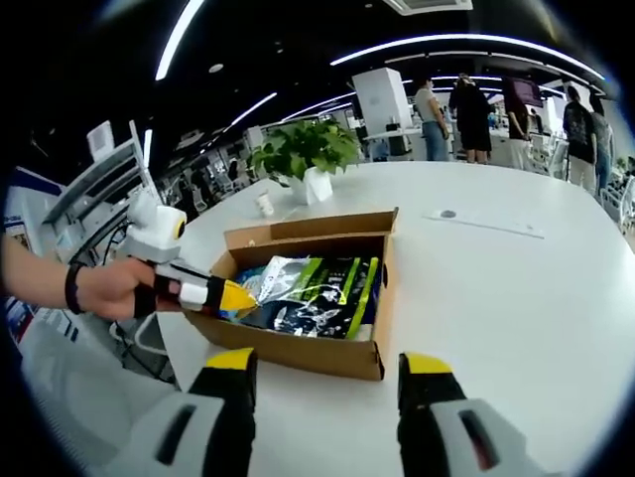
Give me the range from the camera to the spot at pixel (420, 365). (in inches) Format: JSON -> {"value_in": 3.2}
How much further away from here is the plant near (303, 159) than the box near (299, 349), in inches? Format: JSON -> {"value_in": 14.5}
Which lies at the greater depth: the silver pouch near (273, 274) or the spot at pixel (313, 222)? Format: JSON -> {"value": "spot at pixel (313, 222)"}
between the spot at pixel (223, 153) and the spot at pixel (465, 149) which is further from camera
Format: JSON -> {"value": "spot at pixel (223, 153)"}
How far back from the lens is the spot at pixel (355, 353), in inches? Format: JSON -> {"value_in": 6.3}
Where along the depth axis is the spot at pixel (365, 298), counting from the camera, in inches? Format: JSON -> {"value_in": 8.3}
What's the depth of the spot at pixel (190, 159) in this frame, in inches? Format: JSON -> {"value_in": 180.0}
What's the as-the-crow-flies distance from the box near (299, 349) to the silver pouch near (273, 274), in inches? Format: JSON -> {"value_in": 4.9}
